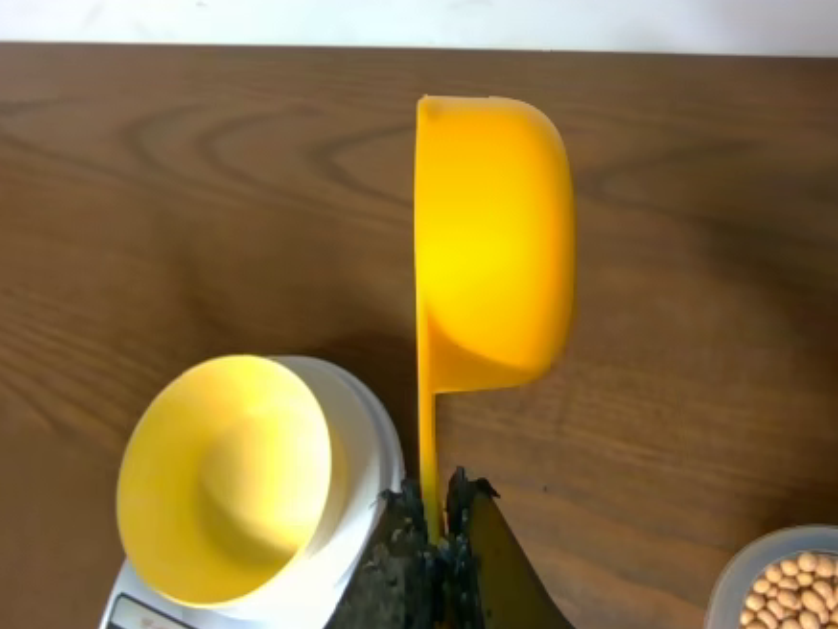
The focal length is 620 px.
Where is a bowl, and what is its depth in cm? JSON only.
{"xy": [229, 478], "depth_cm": 34.4}
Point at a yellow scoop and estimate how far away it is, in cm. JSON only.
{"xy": [497, 246], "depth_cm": 10.7}
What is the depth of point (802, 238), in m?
0.345
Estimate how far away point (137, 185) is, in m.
0.512
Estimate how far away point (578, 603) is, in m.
0.310
